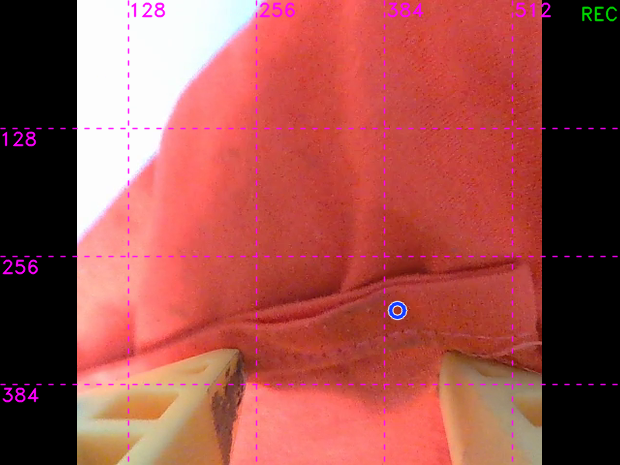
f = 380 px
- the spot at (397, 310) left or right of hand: Right
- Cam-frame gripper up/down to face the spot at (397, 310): Up
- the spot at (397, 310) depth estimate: 0.08 m
